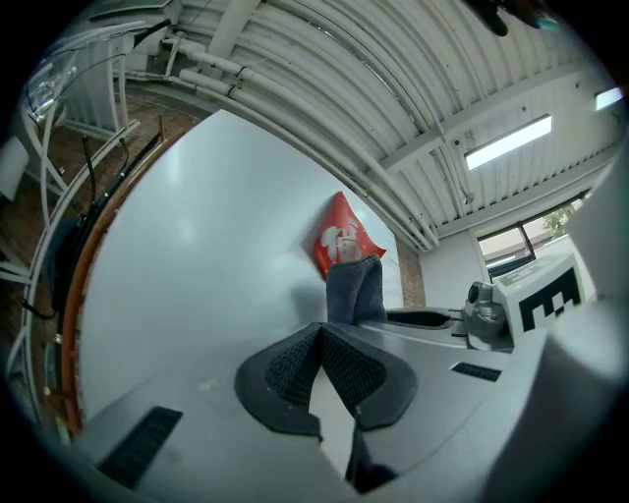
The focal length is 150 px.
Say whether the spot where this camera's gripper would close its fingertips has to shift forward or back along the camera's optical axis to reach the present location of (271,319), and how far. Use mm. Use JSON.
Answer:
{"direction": "forward", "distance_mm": 26}

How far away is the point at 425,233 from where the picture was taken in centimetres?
213.5

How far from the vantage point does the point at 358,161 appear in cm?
153.8

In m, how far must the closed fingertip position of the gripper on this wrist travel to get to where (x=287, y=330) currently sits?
0.060

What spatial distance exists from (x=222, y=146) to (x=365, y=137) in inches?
64.36

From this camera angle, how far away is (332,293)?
0.442 ft

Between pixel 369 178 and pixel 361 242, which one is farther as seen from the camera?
pixel 369 178

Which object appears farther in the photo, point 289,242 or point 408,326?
point 289,242

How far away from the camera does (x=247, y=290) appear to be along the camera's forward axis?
5.13 inches

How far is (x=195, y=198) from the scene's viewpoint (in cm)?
11.8

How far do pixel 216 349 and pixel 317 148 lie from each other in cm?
136.9

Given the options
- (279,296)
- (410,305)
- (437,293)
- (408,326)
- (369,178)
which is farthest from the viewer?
(437,293)

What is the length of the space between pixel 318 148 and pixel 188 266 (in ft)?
4.314

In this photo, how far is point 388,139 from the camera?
125.3 centimetres

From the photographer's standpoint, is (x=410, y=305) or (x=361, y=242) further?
(x=410, y=305)

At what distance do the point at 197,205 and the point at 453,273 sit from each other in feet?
10.259

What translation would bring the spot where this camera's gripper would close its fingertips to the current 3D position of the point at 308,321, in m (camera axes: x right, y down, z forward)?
(-0.020, 0.028, 0.050)

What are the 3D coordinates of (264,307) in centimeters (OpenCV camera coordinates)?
(-5.3, 5.5, 13.6)

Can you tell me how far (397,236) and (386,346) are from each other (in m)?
2.353

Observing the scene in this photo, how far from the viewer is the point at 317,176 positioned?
24.9 cm

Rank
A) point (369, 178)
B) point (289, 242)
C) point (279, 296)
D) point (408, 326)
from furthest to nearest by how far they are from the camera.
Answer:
point (369, 178), point (289, 242), point (279, 296), point (408, 326)

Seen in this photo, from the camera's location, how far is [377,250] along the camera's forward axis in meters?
0.269

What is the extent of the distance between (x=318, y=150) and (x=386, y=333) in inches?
53.69

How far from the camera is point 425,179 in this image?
5.178ft

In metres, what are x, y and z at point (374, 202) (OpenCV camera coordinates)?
(0.636, -0.541, 1.582)

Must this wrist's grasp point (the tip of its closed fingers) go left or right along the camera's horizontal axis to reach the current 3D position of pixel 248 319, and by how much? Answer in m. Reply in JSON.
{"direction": "left", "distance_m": 0.073}

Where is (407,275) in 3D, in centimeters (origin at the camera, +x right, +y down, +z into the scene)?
(126.8, 35.7, 193.4)
